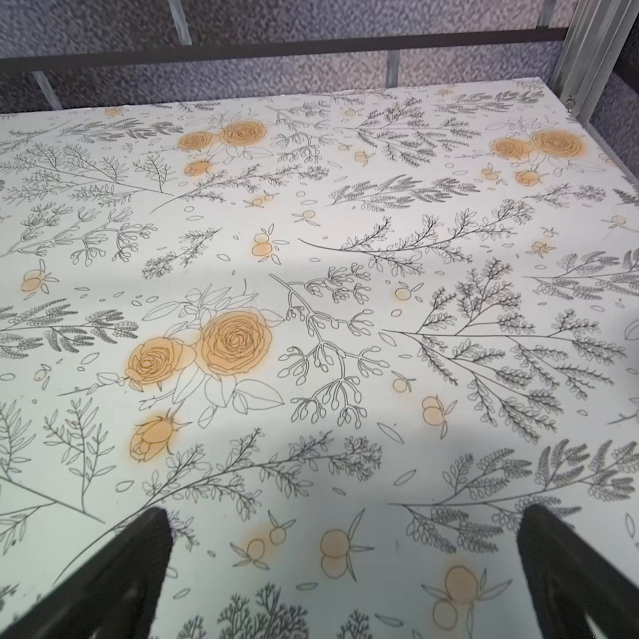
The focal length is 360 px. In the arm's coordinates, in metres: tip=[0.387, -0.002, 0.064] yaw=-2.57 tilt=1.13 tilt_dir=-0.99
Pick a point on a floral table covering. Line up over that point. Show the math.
Floral table covering: pixel (316, 322)
Going straight down, the gripper lands at: (346, 554)
Offset right in the image ≈ -0.015 m
Offset up in the image ≈ 0.100 m
Image right, in the arm's axes = (cos(yaw), sin(yaw)) = (cos(-2.57), sin(-2.57)) = (-0.841, -0.541)
Image up, in the arm's axes = (-sin(yaw), cos(yaw)) = (0.541, -0.841)
Move = offset right × image right + offset up × image up = -0.015 × (-0.841, -0.541) + 0.100 × (0.541, -0.841) = (0.067, -0.076) m
Target = tip + move = (0.387, -0.002) + (0.067, -0.076) = (0.454, -0.078) m
Distance to move = √(0.067² + (-0.076)²) = 0.101 m
Lined up before the move (within 0.02 m)? 0.101 ≥ 0.02, so no
